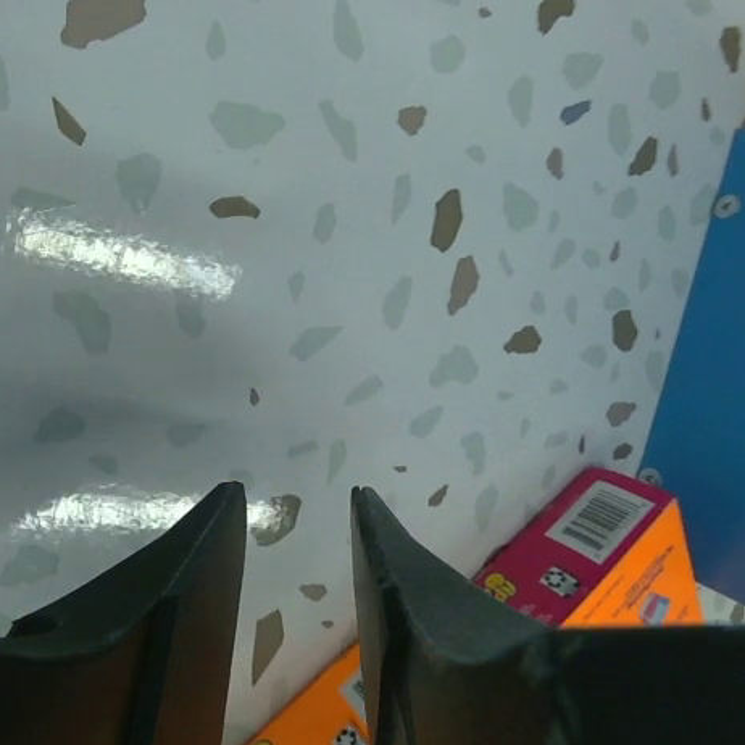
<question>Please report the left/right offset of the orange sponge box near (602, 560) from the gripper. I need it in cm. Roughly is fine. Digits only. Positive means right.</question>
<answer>+11</answer>
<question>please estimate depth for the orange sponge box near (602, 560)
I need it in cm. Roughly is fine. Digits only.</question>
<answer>23</answer>
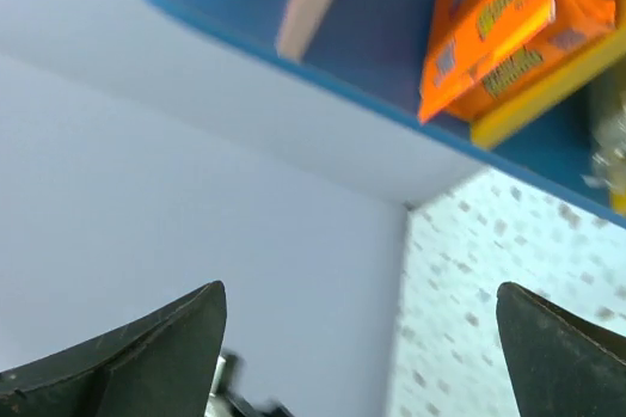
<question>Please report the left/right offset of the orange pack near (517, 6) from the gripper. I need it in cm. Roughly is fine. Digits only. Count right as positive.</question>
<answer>+7</answer>
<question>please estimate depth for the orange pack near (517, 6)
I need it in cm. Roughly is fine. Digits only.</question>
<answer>21</answer>
